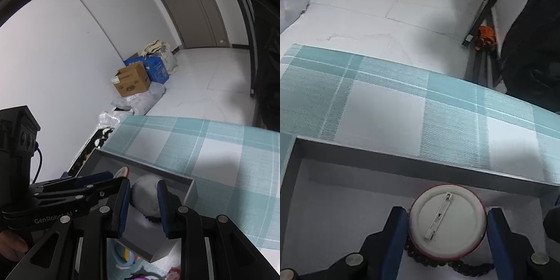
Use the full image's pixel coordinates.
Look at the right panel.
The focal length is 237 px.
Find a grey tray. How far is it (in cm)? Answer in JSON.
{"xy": [375, 177], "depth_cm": 14.6}
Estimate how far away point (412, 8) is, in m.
1.043
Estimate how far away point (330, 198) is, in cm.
15.4
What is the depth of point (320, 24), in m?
0.774
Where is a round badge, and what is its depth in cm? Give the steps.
Location: (446, 222)
Edge pixels: (446, 263), (449, 184)
Apparent size = sqrt((449 - 446)^2 + (263 - 184)^2) = 79 px
Real size ≈ 4.2 cm
Distance from the camera = focal length * real size / apparent size = 237 * 4.2 / 79 = 12.6 cm
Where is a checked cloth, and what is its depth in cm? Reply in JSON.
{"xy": [384, 102], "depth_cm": 21.2}
